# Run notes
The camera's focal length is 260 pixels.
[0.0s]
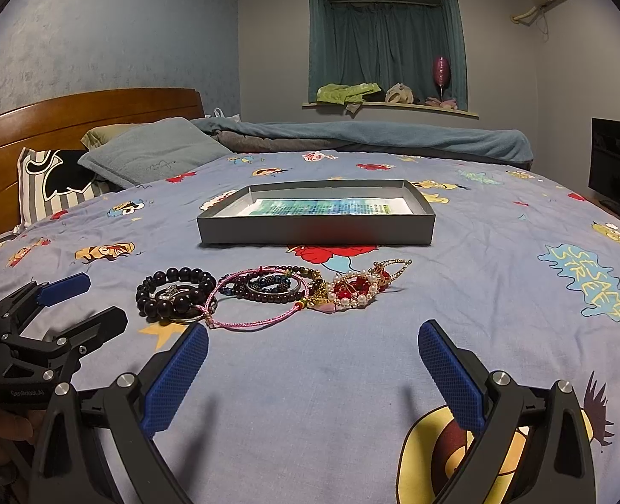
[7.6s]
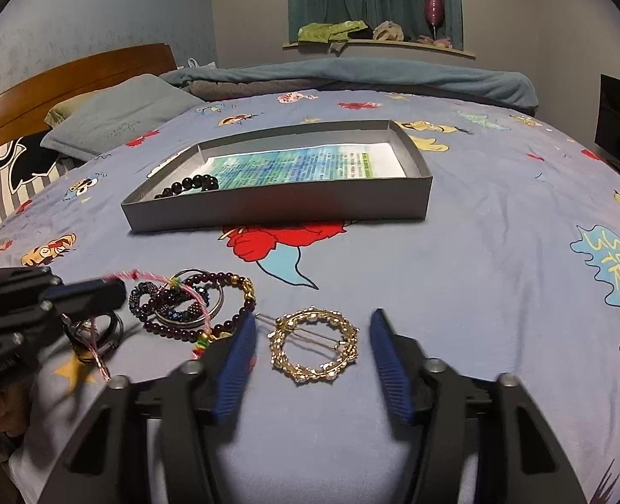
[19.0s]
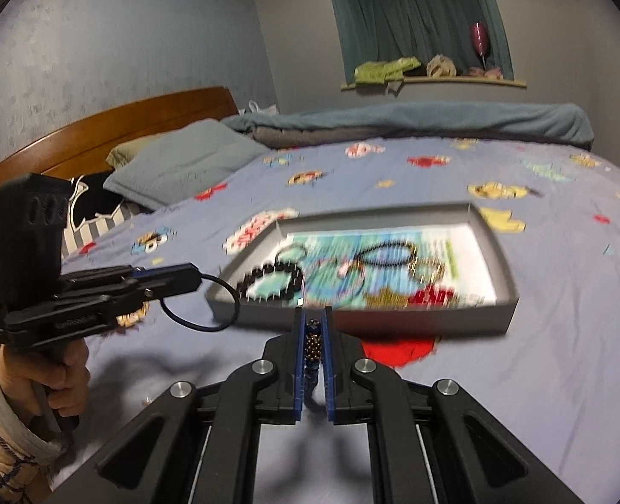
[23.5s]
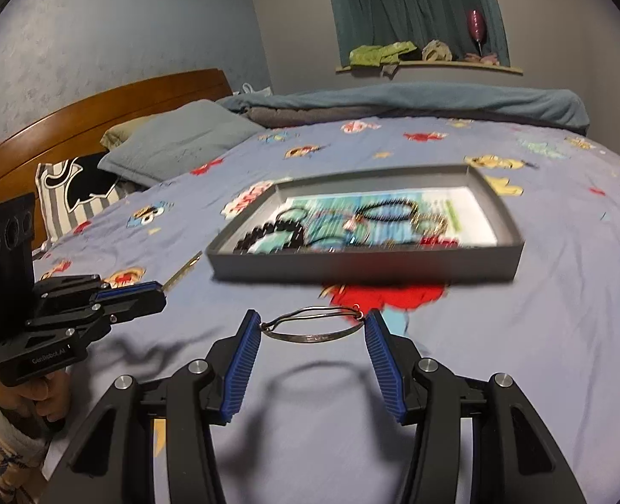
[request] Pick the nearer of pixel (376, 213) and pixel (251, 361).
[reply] pixel (251, 361)
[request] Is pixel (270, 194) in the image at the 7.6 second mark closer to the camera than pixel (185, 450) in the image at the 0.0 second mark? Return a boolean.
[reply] false
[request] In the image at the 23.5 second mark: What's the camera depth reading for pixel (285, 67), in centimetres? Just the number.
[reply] 199.8
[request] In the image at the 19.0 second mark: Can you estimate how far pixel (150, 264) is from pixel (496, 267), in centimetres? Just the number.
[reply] 53.3
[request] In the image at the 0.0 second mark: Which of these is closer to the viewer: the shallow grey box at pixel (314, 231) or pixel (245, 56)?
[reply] shallow grey box at pixel (314, 231)
